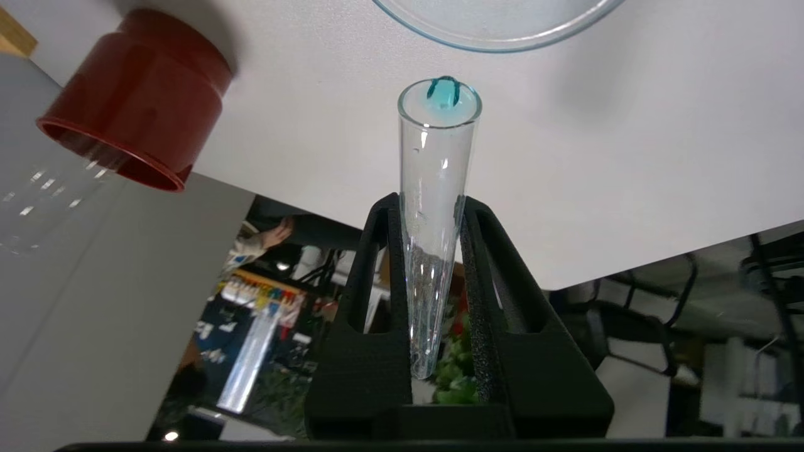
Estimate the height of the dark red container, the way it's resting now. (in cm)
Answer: 8.9
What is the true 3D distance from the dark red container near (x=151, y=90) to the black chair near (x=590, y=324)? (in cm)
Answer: 199.1
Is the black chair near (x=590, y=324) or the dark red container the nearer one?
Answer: dark red container
